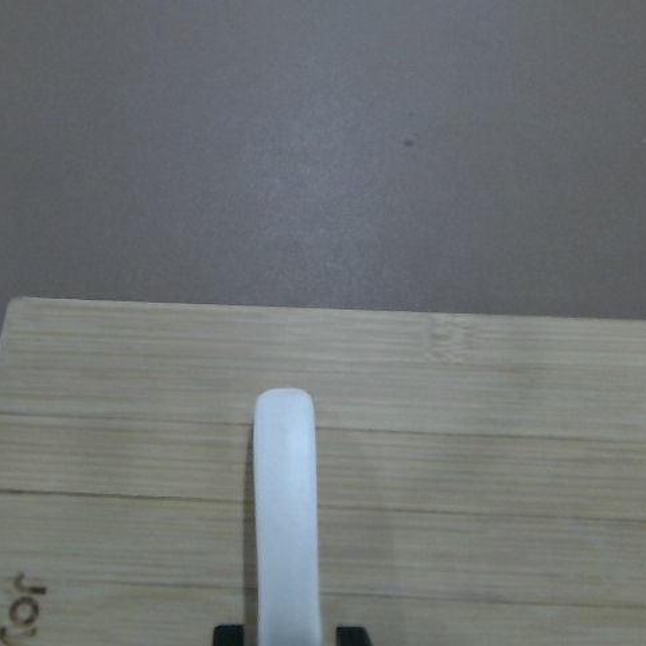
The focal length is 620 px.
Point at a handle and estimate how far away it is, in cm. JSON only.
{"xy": [285, 471], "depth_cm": 16.2}
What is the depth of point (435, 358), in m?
0.194
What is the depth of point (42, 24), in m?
0.290
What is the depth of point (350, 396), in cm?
18.9
